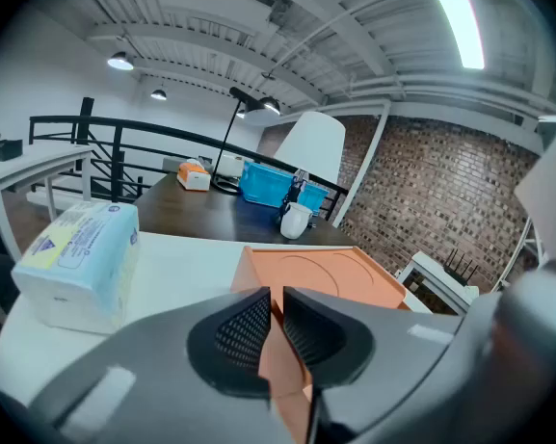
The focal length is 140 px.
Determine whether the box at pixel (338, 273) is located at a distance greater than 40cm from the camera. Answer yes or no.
no
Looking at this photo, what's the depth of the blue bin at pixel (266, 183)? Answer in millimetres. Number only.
595
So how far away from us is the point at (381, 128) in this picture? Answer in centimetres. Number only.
173.7
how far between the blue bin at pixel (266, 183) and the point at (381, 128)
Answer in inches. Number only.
94.0
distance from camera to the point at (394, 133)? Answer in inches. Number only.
63.4
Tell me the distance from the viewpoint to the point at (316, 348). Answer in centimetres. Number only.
6.9
